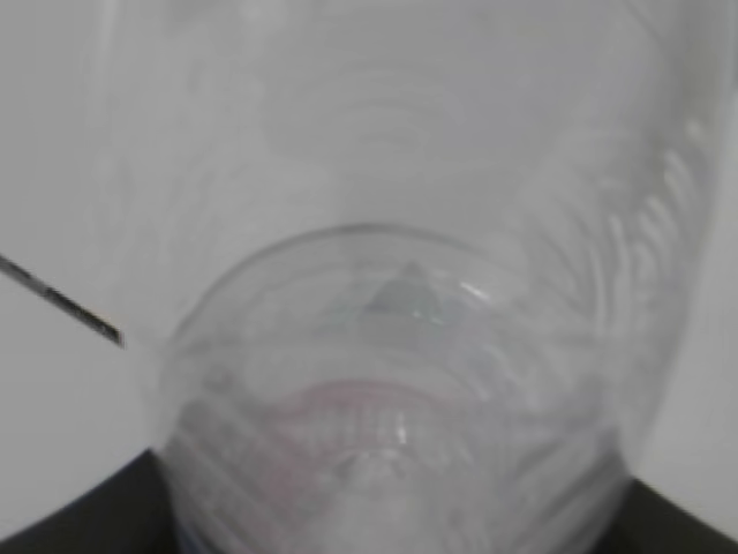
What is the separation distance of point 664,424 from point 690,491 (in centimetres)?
3.9

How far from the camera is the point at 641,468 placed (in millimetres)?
280

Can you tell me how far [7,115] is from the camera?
26.8cm

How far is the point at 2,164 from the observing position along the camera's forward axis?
0.27 m

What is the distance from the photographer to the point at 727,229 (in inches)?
13.25

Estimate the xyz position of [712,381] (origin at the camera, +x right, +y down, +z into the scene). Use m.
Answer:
(0.168, 0.060, 0.280)

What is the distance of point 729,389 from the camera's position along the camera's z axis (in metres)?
0.27

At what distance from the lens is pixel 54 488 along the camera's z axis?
0.910 ft

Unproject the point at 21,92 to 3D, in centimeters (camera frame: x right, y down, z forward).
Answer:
(-16.4, -7.8, 27.1)

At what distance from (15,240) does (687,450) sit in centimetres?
33.1

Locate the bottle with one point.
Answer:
(392, 347)

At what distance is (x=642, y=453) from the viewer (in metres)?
0.28

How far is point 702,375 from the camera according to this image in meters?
0.29
